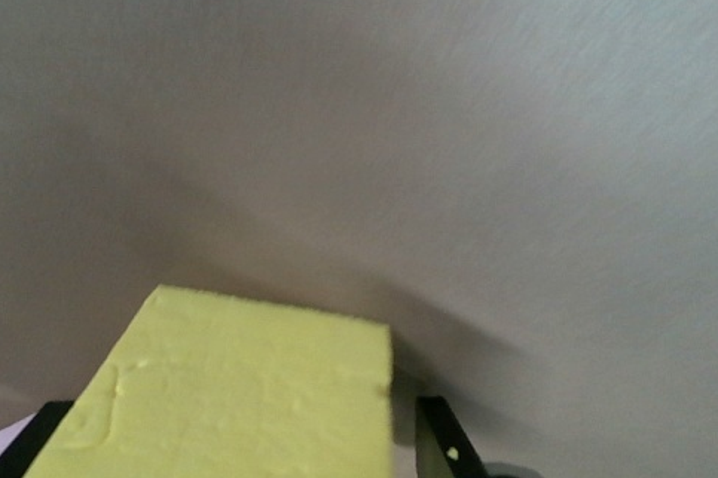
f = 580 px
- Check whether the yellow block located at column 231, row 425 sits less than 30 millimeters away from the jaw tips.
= No
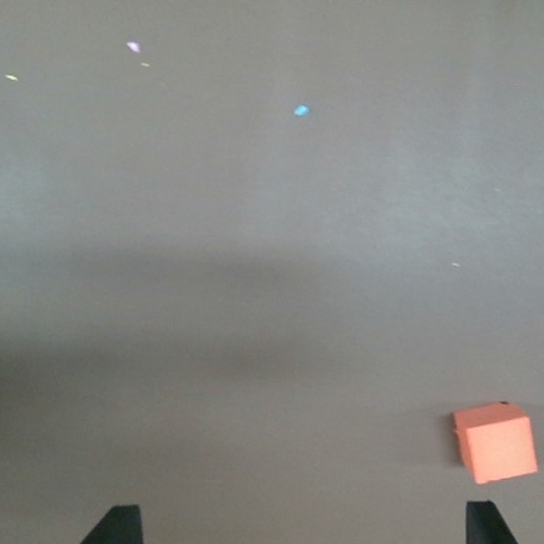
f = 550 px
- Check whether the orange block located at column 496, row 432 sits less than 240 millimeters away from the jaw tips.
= No
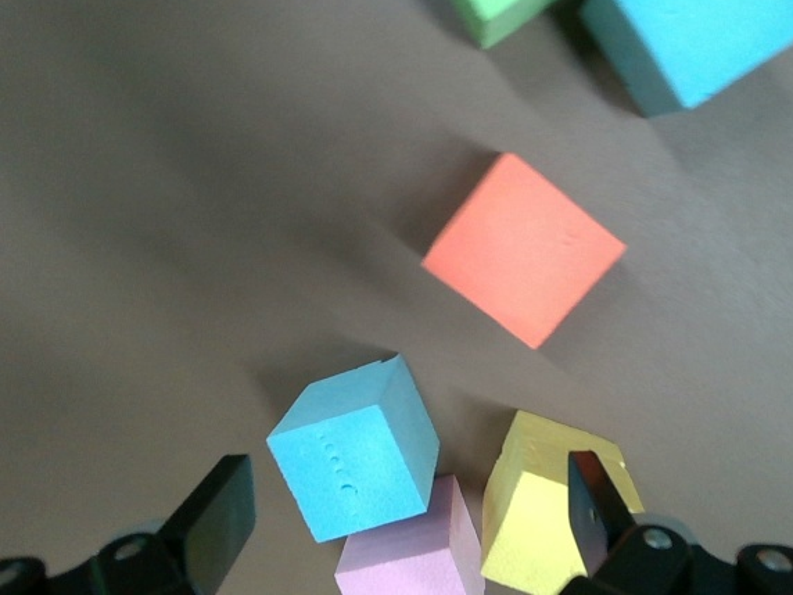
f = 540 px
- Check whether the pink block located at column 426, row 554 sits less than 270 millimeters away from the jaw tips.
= Yes
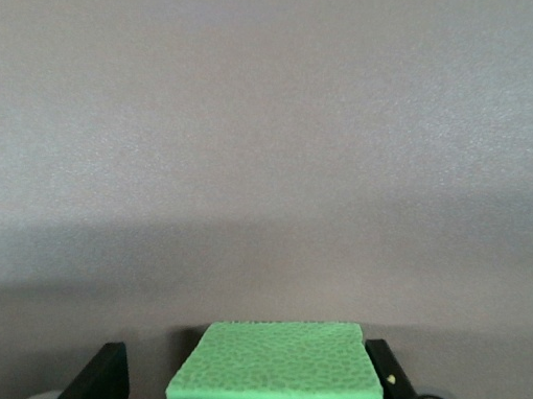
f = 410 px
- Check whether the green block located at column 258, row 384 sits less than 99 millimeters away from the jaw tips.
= Yes
